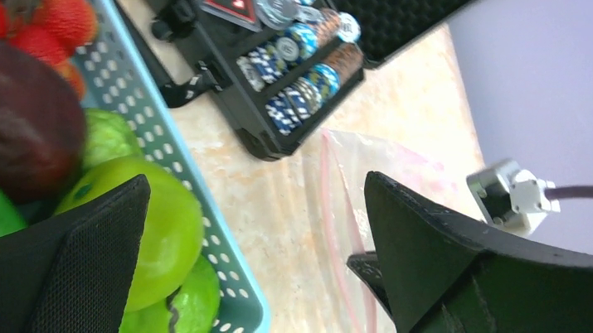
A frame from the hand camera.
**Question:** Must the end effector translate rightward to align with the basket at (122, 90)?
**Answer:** nope

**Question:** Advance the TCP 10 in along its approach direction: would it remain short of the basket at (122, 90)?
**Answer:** nope

